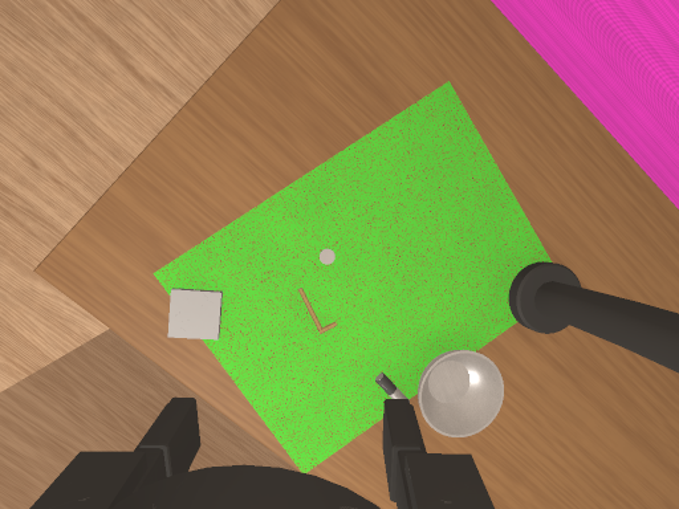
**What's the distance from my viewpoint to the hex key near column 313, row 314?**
45.1 cm

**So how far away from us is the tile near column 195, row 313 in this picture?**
42.8 cm

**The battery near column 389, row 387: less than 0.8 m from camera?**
yes

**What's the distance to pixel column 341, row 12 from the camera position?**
43.5 cm

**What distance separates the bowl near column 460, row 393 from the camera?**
48.5 cm

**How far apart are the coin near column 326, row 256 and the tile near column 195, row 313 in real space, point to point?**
16.2 cm

